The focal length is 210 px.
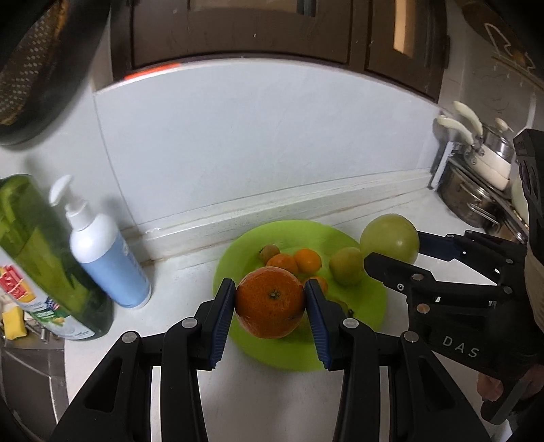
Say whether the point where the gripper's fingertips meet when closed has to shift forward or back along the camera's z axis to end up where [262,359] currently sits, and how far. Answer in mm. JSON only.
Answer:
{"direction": "forward", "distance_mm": 50}

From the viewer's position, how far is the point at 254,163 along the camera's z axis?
0.266m

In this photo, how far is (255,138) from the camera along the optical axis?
242 mm

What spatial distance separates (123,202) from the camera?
0.719ft

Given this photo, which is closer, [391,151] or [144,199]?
[144,199]

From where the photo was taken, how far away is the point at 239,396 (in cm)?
16.3

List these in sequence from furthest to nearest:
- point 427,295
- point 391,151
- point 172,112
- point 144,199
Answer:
point 391,151, point 144,199, point 172,112, point 427,295

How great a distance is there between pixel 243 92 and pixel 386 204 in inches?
14.67

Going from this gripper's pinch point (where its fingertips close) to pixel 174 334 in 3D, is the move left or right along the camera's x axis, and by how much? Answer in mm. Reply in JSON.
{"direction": "left", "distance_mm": 36}

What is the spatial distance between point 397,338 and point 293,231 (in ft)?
0.833

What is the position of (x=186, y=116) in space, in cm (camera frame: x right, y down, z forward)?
(-9.0, -12.4, 18.9)

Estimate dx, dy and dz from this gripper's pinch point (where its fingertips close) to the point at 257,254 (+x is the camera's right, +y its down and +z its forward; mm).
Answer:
(-16, -2, 155)

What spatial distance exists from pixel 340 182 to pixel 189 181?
0.831ft

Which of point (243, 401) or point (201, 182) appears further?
point (201, 182)

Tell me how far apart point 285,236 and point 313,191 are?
0.093 meters

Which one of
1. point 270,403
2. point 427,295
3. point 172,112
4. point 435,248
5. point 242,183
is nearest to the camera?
point 427,295

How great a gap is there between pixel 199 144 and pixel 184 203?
0.084 metres

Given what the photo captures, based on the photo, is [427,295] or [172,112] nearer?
[427,295]

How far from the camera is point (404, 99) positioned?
27.0 centimetres

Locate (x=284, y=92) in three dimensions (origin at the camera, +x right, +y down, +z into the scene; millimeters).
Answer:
(18, -166, 211)

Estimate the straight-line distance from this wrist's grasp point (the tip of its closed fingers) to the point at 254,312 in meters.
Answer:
0.034

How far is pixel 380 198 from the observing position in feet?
1.364

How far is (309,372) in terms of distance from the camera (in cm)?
18.5

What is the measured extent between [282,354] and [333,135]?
0.976 ft

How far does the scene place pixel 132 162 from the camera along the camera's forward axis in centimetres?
19.3

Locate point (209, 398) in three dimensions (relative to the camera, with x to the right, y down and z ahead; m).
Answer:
(-0.062, 0.174, 0.158)

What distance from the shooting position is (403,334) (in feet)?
0.206
